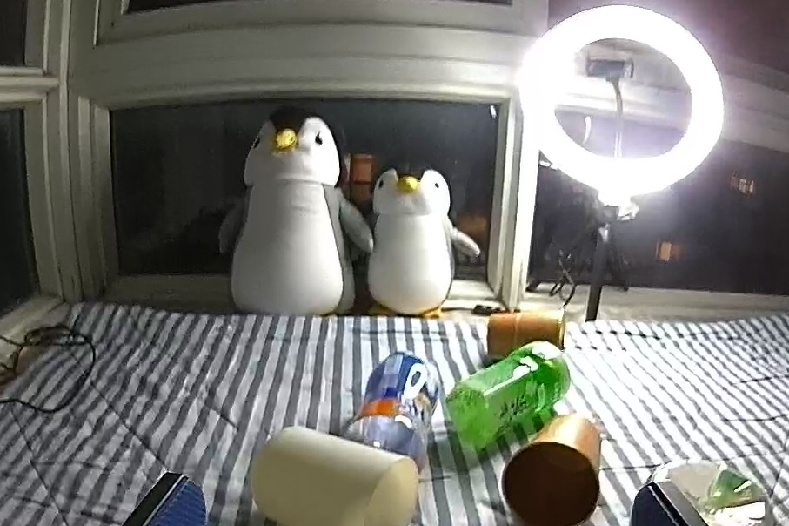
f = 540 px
**Question:** Which thirds line would the green bottle located at (520, 387) have to cross the centre of the frame to reach: right or left?
1) right 2) left
**Answer:** 2

**Question:** Which of the brown cup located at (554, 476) or the green bottle located at (520, 387) survives longer if the picture is cropped upward from its bottom?
1) the green bottle 2) the brown cup
**Answer:** 1

**Question:** Poking the brown cup so it moves toward the image's vertical centre line: right or left side?
1) left 2) right
**Answer:** 2

